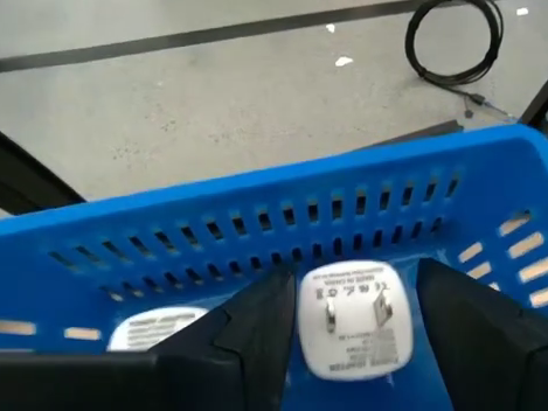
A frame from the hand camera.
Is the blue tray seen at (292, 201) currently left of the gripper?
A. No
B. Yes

B

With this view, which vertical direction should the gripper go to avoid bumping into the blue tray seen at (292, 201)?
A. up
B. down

B

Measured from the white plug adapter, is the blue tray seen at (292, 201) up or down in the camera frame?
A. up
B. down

A

